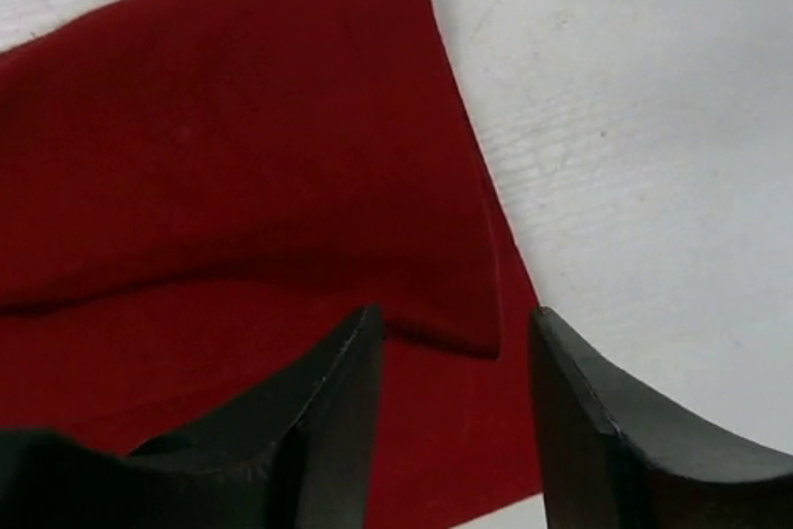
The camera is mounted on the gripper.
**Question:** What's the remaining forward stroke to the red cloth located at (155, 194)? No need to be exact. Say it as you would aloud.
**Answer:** six centimetres

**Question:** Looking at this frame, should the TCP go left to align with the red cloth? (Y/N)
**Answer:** Y

